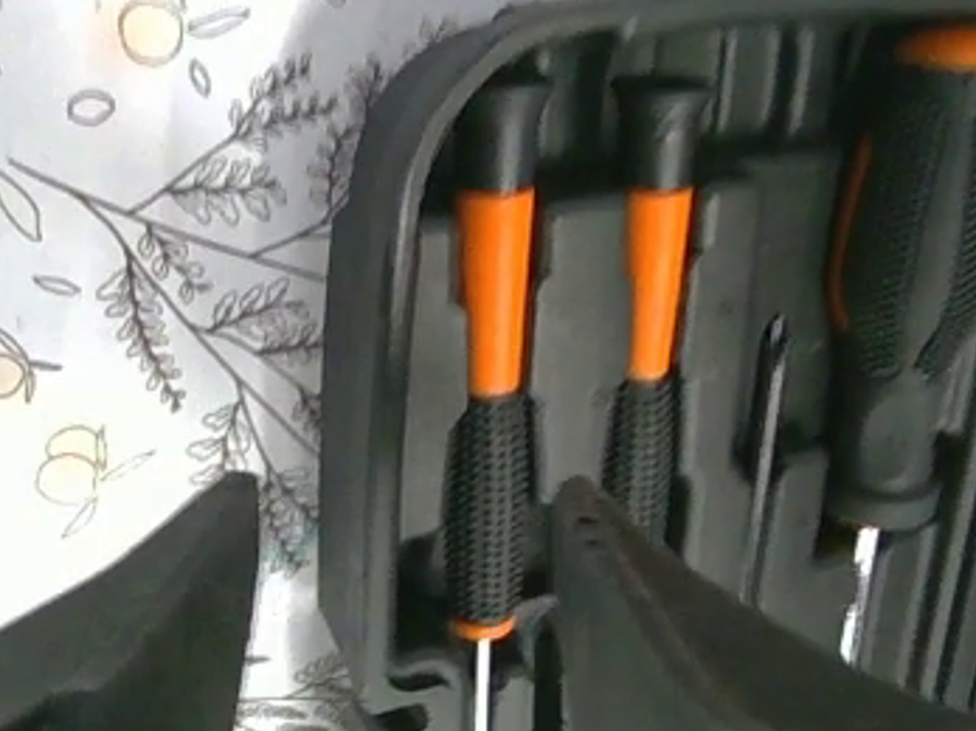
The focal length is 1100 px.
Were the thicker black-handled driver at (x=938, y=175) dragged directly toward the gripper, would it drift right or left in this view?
Left

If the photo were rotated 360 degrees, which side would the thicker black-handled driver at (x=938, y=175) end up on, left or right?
Right

